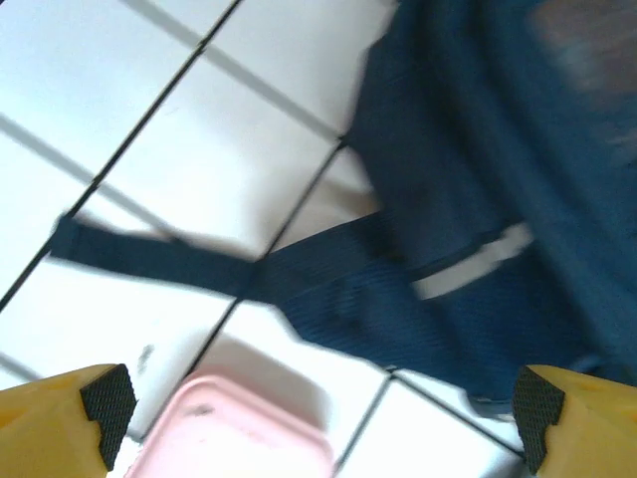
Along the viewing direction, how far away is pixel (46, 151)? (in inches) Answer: Roughly 8.3 in
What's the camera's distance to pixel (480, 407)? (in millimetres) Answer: Roughly 220 mm
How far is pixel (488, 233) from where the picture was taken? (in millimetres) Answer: Roughly 182 mm
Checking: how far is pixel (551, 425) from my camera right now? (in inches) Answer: Roughly 3.2 in
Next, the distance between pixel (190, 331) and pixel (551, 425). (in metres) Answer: Roughly 0.178 m
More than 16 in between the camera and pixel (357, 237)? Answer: No
